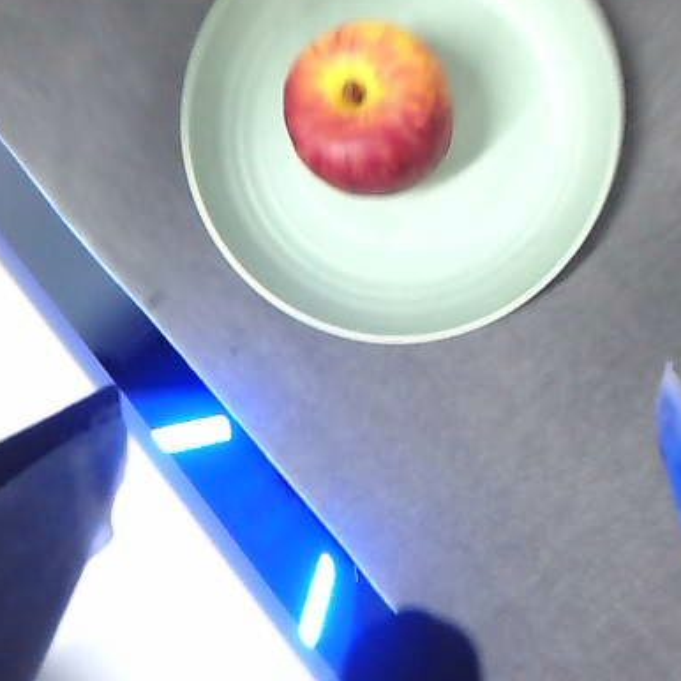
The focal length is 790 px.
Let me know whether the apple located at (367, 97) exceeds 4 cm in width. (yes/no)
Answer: yes
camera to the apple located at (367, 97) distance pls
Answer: 31.4 cm
